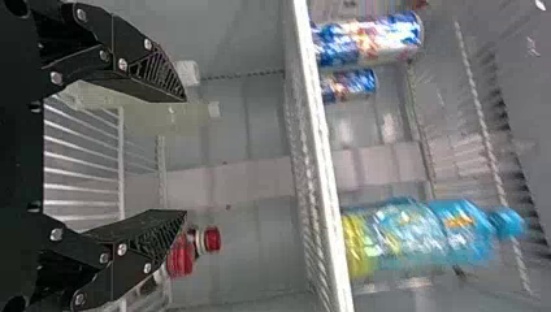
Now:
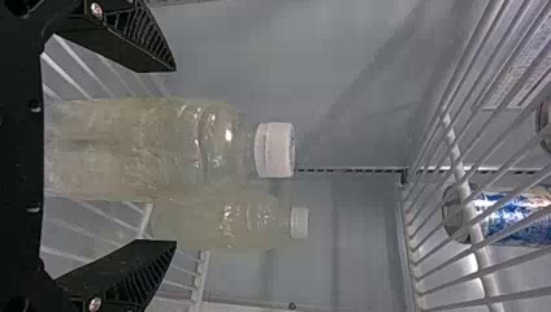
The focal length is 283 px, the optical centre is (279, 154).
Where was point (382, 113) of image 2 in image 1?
[257, 36]
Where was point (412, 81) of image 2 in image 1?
[267, 17]
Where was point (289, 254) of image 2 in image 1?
[218, 134]
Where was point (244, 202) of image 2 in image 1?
[180, 103]
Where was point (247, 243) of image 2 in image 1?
[187, 126]
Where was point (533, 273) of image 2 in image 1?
[355, 121]
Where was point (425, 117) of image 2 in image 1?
[283, 36]
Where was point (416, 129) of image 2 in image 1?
[281, 43]
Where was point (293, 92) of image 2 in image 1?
[197, 29]
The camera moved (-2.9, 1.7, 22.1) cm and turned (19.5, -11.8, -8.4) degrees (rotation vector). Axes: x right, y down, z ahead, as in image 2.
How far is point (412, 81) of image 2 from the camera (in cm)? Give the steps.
Same point in image 1: (267, 17)
Lens distortion: small
With the camera's turn undone = (267, 17) rotated by (-19.5, 11.8, 8.4) degrees = (336, 125)
Disparity in x = 336 - 412 = -76 px
Pixels from centre = 336 - 279 = 57 px
Depth = (focal length * move right - pixels from centre * move ahead) / disparity = (283 * (-2.9) - 57 * 22.1) / (-76) = (-820.7 - 1259.7) / (-76) = -2080.4 / (-76) = 27.4 cm
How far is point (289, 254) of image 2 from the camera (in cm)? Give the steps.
Same point in image 1: (218, 134)
Lens distortion: small
With the camera's turn undone = (218, 134) rotated by (-19.5, 11.8, 8.4) degrees = (273, 227)
Disparity in y = 227 - 254 = -27 px
Pixels from centre = 227 - 154 = 73 px
Depth = (focal length * move down - pixels from centre * move ahead) / disparity = (283 * 1.7 - 73 * 22.1) / (-27) = (481.1 - 1613.3) / (-27) = -1132.2 / (-27) = 41.9 cm
